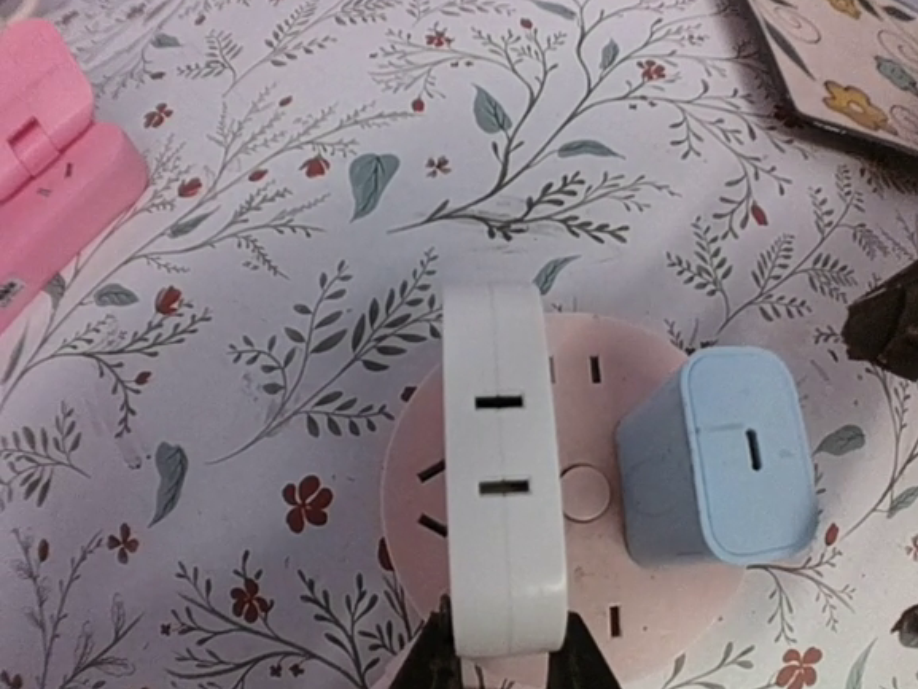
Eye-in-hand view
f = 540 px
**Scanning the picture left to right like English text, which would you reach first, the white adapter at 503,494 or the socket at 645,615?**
The white adapter.

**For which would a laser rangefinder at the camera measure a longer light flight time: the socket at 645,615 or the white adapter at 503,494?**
The socket.

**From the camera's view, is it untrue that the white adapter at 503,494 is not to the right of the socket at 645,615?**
No.

